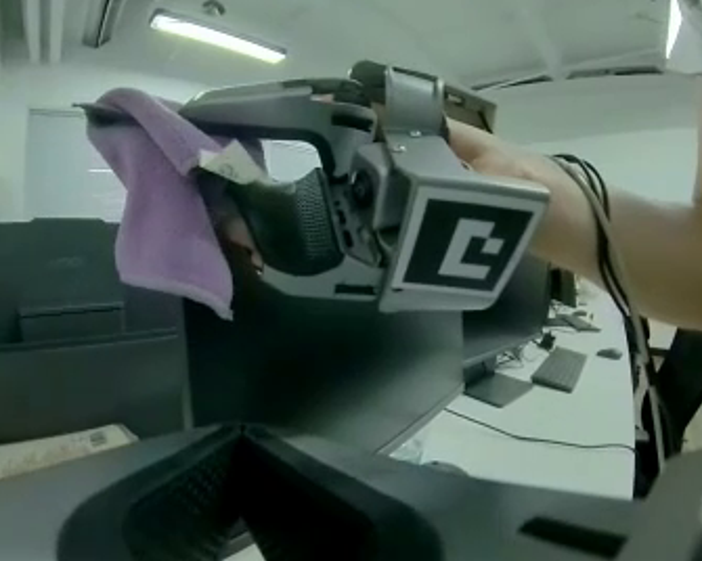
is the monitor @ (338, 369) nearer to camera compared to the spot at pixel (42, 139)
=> yes
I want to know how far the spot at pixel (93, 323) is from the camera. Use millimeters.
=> 386
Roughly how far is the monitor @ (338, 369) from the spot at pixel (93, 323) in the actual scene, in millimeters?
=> 393
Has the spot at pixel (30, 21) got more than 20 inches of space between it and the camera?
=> yes
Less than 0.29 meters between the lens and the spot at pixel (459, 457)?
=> no
